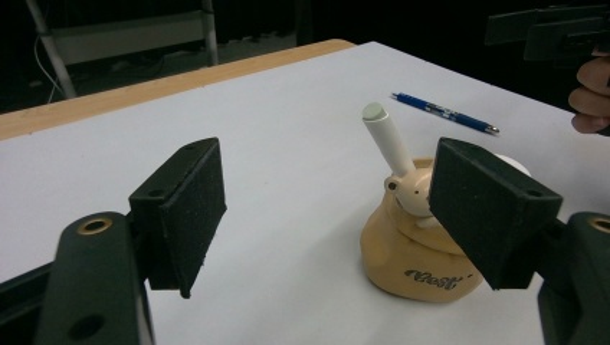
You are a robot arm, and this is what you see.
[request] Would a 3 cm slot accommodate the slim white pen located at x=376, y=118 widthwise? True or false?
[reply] True.
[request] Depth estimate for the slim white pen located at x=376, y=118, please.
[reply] It's roughly 15.3 cm from the lens.
